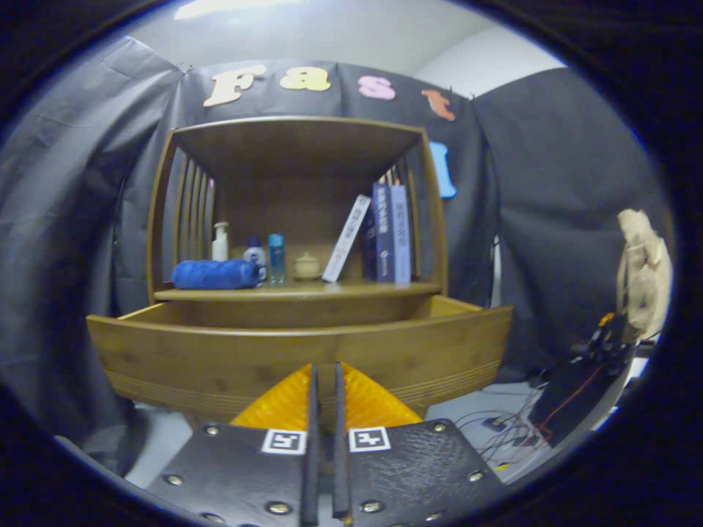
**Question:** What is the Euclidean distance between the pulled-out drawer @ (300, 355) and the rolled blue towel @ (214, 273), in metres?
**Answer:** Best guess: 0.332 m.

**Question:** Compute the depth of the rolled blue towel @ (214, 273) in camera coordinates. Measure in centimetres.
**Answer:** Around 39.2 cm.

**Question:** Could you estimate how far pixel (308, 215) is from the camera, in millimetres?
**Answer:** It's 732 mm away.

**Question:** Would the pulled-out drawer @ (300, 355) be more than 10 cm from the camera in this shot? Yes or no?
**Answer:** Yes.

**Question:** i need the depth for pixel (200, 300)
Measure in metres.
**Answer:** Around 0.331 m.

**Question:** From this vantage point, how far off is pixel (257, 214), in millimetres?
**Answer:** Pixel (257, 214) sits about 694 mm away.

